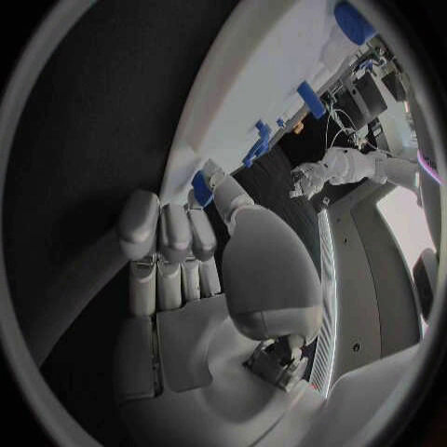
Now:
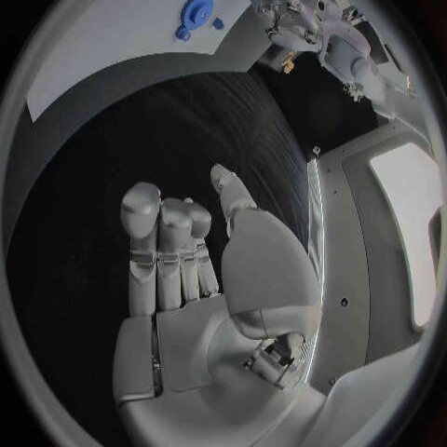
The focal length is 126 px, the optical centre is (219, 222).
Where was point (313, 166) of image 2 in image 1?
[323, 217]
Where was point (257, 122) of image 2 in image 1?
[273, 183]
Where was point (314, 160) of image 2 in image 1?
[324, 211]
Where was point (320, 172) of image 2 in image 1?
[330, 222]
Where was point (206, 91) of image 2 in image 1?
hidden
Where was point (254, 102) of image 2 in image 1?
[270, 164]
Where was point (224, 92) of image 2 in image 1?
hidden
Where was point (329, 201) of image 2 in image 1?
[339, 250]
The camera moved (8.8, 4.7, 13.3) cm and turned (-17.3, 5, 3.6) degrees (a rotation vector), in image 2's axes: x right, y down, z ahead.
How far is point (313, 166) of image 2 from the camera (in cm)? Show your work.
In image 1: (323, 217)
Lens distortion: too large to triangulate
Estimated depth ≈ 228.8 cm
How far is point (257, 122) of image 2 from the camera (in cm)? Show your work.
In image 1: (273, 183)
Lens distortion: too large to triangulate
Estimated depth ≈ 124.8 cm
